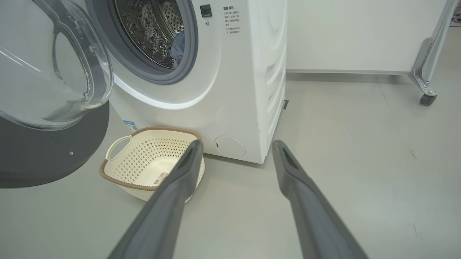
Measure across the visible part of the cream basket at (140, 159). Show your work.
Physical size: about 24.6 cm
Endpoints: (119, 185), (167, 127)
Size in pixels = sqrt((167 - 119)^2 + (185 - 127)^2) = 75 px
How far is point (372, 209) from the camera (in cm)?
46.5
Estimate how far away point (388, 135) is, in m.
0.645
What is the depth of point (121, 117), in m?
0.719
